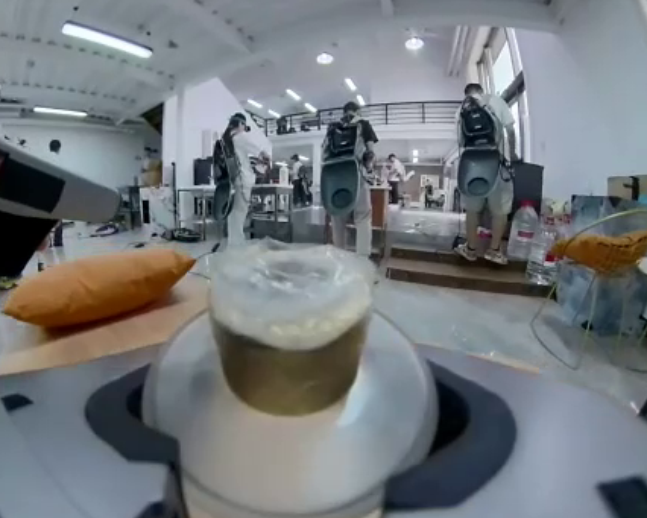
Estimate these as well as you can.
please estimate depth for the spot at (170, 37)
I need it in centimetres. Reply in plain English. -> From the lens, the spot at (170, 37) is about 132.0 centimetres away.
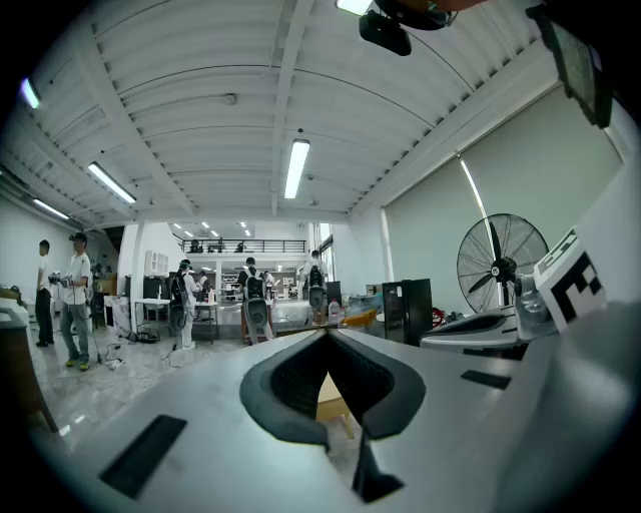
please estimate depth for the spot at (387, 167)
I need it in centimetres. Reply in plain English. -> From the lens, the spot at (387, 167) is about 199.3 centimetres away.
